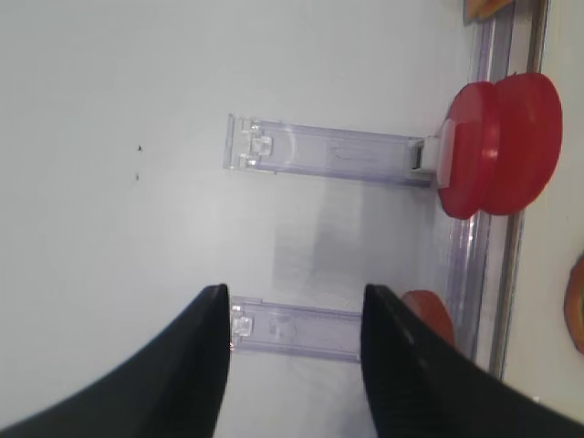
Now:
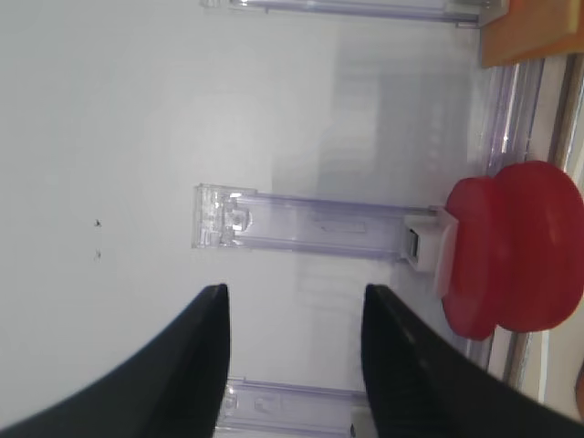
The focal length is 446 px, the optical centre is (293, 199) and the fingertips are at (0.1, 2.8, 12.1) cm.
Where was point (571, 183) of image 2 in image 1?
[548, 80]
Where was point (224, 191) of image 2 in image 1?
[253, 119]
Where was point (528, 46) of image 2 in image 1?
out of view
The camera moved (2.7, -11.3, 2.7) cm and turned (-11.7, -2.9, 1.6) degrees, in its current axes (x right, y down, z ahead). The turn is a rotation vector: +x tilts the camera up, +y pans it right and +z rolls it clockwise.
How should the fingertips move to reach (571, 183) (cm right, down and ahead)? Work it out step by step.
In image 1: (548, 80)
Lens distortion: small
With the camera's turn undone = (548, 80) rotated by (11.7, 2.9, -1.6) degrees = (597, -39)
Shift in y = -39 - 183 = -222 px
Pixels from centre = -39 - 199 = -238 px
Depth = (focal length · move down - pixels from centre · move ahead) / shift = (446 · (-11.3) - (-238) · 2.7) / (-222) = (-5039.8 - (-642.6)) / (-222) = -4397.2 / (-222) = 19.8 cm
Right of the camera = (x - centre x) · depth / focal length = (571 - 293) · 19.8 / 446 = 12.3 cm
Down from the camera = (y - centre y) · depth / focal length = (183 - 199) · 19.8 / 446 = -0.7 cm
From the fingertips = (right, down, depth) - fingertips = (12.3, -0.7, 19.8) - (0.1, 2.8, 12.1) = (12.2, -3.5, 7.7) cm
Would the fingertips close on that exact spot? no
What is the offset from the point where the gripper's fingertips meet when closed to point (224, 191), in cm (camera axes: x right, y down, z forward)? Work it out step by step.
In image 1: (253, 119)
Lens distortion: small
With the camera's turn undone = (253, 119) rotated by (11.7, 2.9, -1.6) degrees = (270, 21)
Shift in y = 21 - 191 = -170 px
Pixels from centre = 21 - 199 = -178 px
Depth = (focal length · move down - pixels from centre · move ahead) / shift = (446 · (-11.3) - (-178) · 2.7) / (-170) = (-5039.8 - (-480.6)) / (-170) = -4559.2 / (-170) = 26.8 cm
Right of the camera = (x - centre x) · depth / focal length = (224 - 293) · 26.8 / 446 = -4.1 cm
Down from the camera = (y - centre y) · depth / focal length = (191 - 199) · 26.8 / 446 = -0.5 cm
From the fingertips = (right, down, depth) - fingertips = (-4.1, -0.5, 26.8) - (0.1, 2.8, 12.1) = (-4.2, -3.3, 14.7) cm
Would the fingertips close on that exact spot? no
